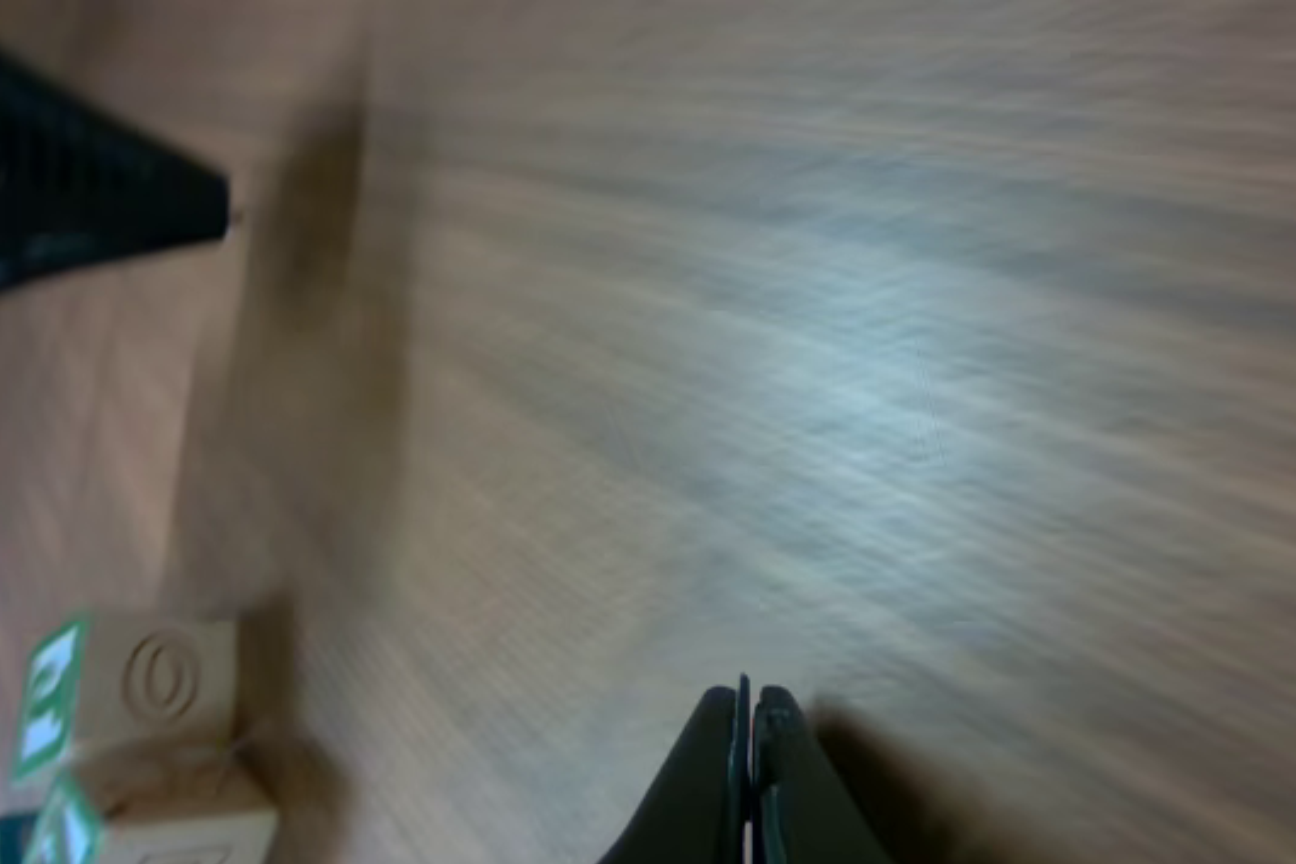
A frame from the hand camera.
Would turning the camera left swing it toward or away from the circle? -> Toward
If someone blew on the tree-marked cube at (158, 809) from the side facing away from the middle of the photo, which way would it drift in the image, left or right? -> Right
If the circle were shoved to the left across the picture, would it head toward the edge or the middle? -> The edge
